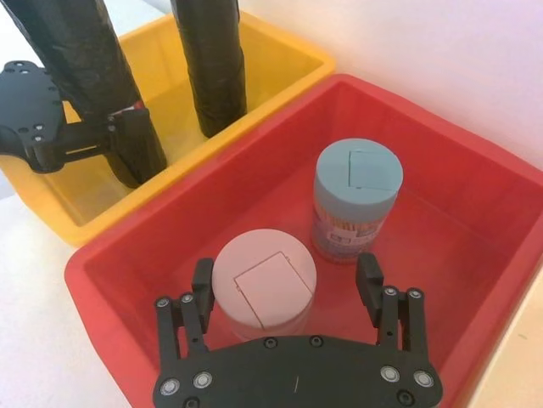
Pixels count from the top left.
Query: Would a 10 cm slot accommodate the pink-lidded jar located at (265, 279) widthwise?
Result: yes
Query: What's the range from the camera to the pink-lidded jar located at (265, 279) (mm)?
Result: approximately 150 mm
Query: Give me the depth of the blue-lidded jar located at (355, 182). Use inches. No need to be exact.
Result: approximately 7 in
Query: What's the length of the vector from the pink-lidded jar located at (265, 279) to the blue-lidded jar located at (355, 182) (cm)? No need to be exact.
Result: approximately 7 cm
